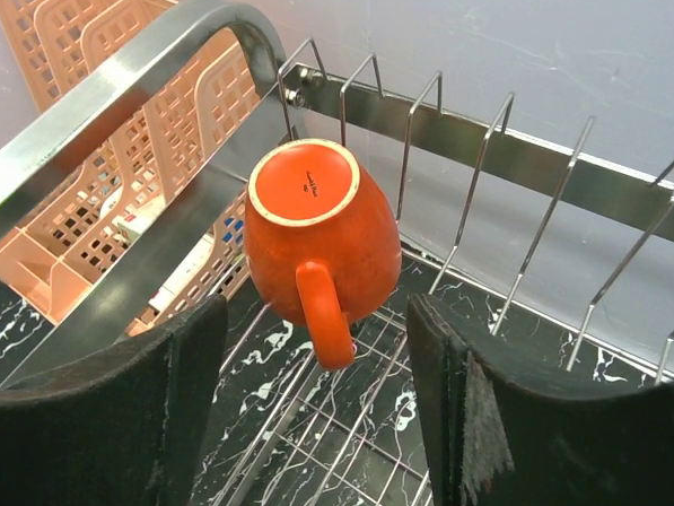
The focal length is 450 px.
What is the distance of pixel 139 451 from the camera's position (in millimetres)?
79

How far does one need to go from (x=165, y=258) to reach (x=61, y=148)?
6.8 cm

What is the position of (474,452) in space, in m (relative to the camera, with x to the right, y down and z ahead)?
(0.026, 0.037, 0.082)

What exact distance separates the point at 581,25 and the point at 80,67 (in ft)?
1.70

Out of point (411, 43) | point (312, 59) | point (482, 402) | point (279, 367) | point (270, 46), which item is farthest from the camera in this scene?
point (279, 367)

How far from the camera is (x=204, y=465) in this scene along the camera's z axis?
1.567 ft

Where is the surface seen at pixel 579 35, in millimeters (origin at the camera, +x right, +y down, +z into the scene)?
(163, -146, 292)

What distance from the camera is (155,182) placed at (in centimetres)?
59.3

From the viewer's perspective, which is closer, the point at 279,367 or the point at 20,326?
the point at 279,367

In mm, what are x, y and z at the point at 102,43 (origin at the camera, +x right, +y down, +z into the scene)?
(-239, -214, 450)

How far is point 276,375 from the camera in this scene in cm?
51.7

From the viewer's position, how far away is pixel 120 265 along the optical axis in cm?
17.9

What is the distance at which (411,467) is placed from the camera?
1.487 feet

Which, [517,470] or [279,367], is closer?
[517,470]

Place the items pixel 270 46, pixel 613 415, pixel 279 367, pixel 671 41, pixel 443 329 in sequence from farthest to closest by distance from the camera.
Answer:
pixel 279 367 → pixel 671 41 → pixel 270 46 → pixel 443 329 → pixel 613 415

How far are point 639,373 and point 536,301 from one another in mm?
125

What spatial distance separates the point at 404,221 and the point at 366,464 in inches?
11.53

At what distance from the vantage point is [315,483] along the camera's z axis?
457 millimetres

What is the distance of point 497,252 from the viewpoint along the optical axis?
50.7 centimetres

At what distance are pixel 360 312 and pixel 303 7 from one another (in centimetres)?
36.5

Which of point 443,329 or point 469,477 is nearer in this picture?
point 469,477

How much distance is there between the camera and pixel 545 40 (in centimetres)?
30.8

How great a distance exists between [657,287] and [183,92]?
0.51 meters
